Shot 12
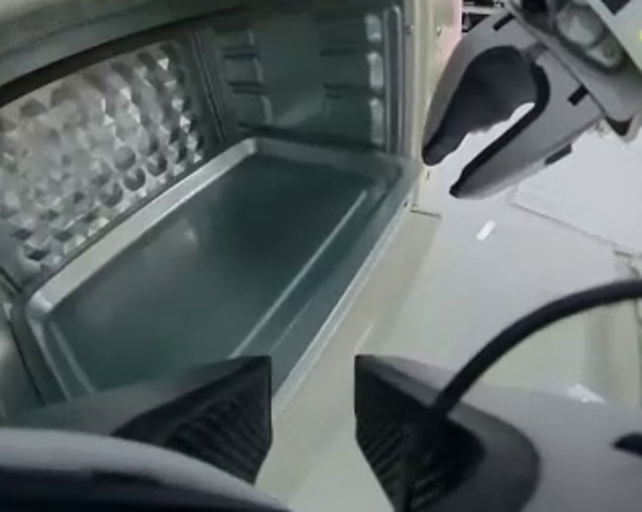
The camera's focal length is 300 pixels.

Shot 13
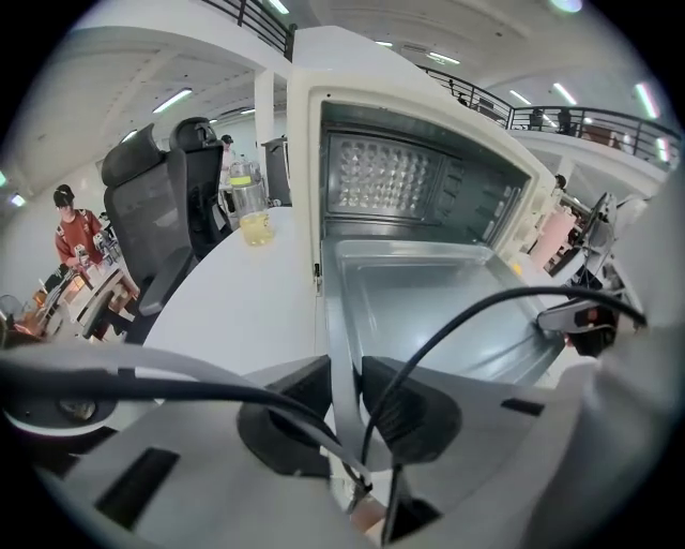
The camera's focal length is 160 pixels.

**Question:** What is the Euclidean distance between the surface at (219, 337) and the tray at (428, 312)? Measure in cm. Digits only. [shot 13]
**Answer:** 26.0

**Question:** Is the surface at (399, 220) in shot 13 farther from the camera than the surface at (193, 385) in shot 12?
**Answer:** yes

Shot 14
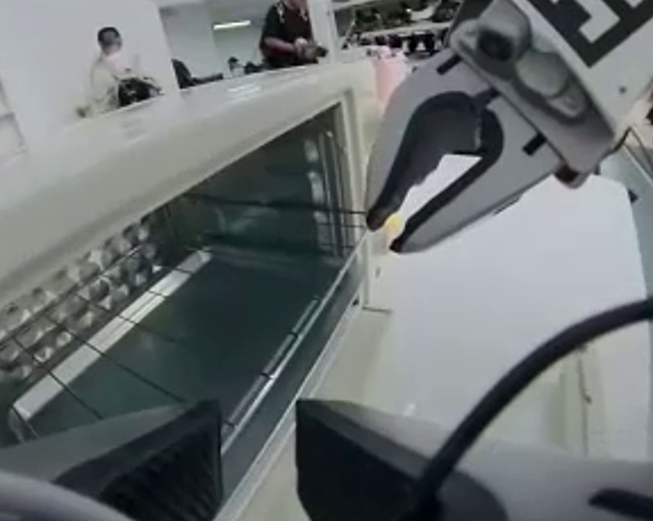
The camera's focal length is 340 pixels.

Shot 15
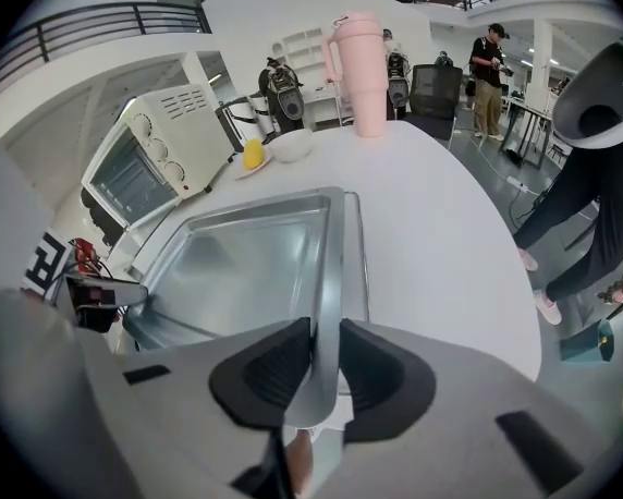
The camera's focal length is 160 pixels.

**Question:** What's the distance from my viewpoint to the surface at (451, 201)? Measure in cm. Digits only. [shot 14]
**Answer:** 18.6

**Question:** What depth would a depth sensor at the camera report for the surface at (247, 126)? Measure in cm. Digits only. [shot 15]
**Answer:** 216.4

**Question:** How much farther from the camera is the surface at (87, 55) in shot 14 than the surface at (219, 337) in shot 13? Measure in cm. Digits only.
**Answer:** 226.2

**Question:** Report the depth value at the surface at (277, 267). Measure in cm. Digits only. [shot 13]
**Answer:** 29.0

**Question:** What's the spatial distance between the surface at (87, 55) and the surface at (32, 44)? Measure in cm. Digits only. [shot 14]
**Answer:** 54.8

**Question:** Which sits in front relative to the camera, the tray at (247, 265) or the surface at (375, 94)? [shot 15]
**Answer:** tray at (247, 265)

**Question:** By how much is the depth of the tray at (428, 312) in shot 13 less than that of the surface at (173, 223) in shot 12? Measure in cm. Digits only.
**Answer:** 10.7

